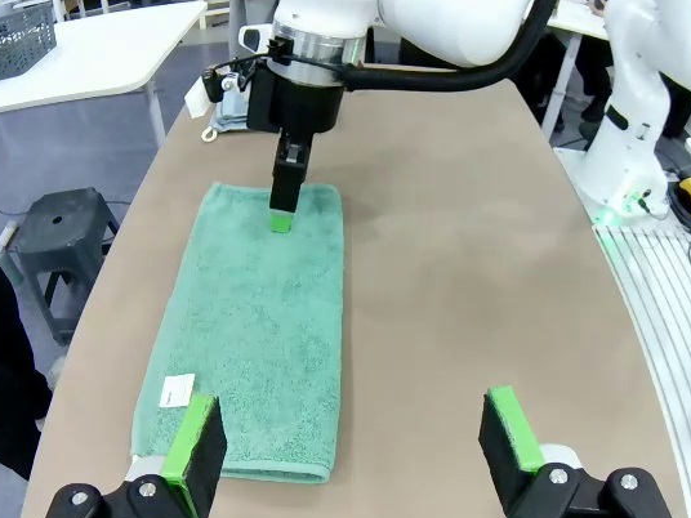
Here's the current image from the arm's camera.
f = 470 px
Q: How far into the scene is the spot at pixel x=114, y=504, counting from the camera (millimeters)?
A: 87 mm
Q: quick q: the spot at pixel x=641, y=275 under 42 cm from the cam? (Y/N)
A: N
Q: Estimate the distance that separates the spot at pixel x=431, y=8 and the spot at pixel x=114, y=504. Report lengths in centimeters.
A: 37.2 cm
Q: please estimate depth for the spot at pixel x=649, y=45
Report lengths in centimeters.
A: 58.2 cm
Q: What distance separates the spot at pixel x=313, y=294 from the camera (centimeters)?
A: 46.4 cm
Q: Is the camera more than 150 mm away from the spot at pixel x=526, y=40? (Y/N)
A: Y
